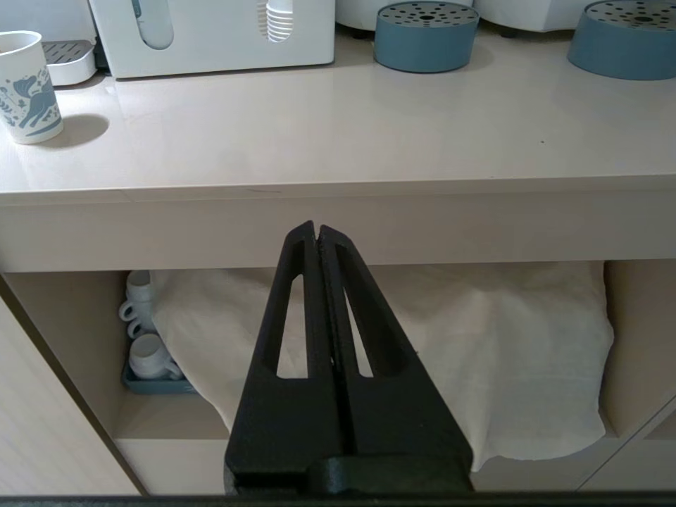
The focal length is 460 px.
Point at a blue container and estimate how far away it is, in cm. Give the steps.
Pixel: (425, 34)
Opposite edges: (374, 36), (474, 36)
Apparent size = 474 - 374 = 100 px
Physical size: about 11.1 cm
Distance = focal length * physical size / apparent size = 460 * 11.1 / 100 = 51.1 cm
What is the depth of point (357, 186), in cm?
38.2
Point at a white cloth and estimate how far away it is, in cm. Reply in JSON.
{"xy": [503, 322], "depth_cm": 65.1}
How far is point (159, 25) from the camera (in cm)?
52.5
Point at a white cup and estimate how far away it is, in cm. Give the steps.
Pixel: (153, 365)
Opposite edges: (136, 338), (161, 378)
Apparent size = sqrt((161 - 136)^2 + (378 - 338)^2) = 47 px
Physical size: about 7.9 cm
Distance = focal length * physical size / apparent size = 460 * 7.9 / 47 = 77.3 cm
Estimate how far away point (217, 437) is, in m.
0.732
